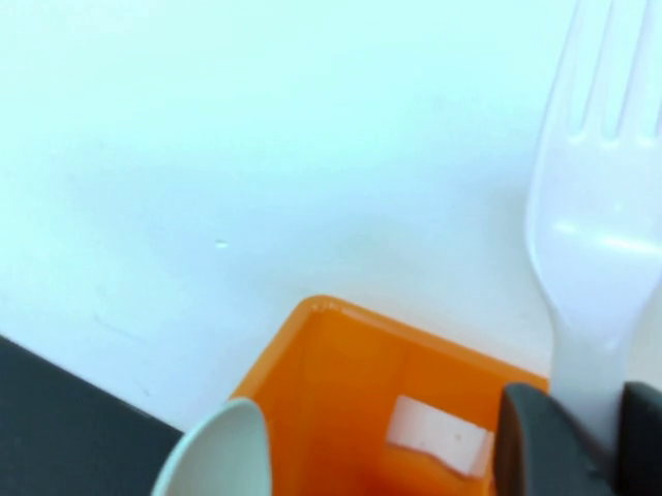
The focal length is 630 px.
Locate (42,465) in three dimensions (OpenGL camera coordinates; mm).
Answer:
(-125, -90, -278)

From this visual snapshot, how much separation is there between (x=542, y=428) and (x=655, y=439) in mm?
21

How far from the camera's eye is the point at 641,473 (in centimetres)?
10.7

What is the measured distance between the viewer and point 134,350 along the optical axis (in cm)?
30.2

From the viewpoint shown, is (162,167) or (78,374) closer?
(162,167)

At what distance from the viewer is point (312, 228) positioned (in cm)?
22.8

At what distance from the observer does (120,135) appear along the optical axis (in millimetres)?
254

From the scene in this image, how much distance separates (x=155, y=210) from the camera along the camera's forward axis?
260 mm

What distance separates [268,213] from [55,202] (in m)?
0.114

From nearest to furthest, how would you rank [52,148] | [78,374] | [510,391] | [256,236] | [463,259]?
[510,391] → [463,259] → [256,236] → [52,148] → [78,374]

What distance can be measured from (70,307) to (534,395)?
10.25 inches

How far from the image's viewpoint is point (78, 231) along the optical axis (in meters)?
0.288

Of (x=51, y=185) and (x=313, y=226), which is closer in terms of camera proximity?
(x=313, y=226)

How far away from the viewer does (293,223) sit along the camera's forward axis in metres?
0.231

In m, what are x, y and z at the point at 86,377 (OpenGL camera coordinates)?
(-0.122, -0.058, -0.318)

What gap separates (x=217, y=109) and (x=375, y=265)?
0.264 feet

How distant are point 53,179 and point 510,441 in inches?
9.57

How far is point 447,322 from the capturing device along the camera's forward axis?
0.217 meters

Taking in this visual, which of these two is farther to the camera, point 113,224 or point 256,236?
point 113,224

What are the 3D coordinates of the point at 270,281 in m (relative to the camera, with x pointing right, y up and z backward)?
(-0.023, -0.008, -0.246)

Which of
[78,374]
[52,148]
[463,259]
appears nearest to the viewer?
[463,259]

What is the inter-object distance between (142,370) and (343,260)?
0.134 metres

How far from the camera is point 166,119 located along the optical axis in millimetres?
240
